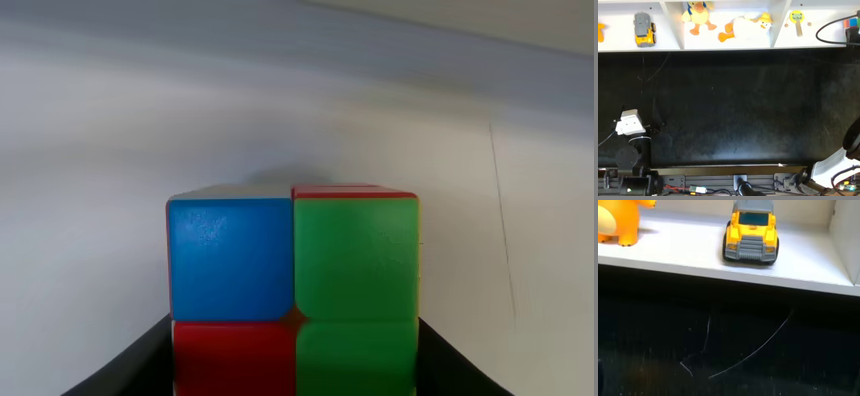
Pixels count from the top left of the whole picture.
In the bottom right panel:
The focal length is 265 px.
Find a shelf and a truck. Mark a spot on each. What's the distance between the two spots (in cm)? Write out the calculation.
Shelf: at (665, 251), depth ≈ 33.7 cm
Truck: at (750, 226), depth ≈ 28.9 cm
Gap across the image ≈ 10.5 cm
Depth gap = 33.7 - 28.9 = 4.8 cm
Distance = √(gap across the image² + depth gap²) = √(10.5² + 4.8²) = 11.5 cm
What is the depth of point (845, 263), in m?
0.32
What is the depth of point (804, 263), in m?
0.32
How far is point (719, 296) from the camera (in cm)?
41.9
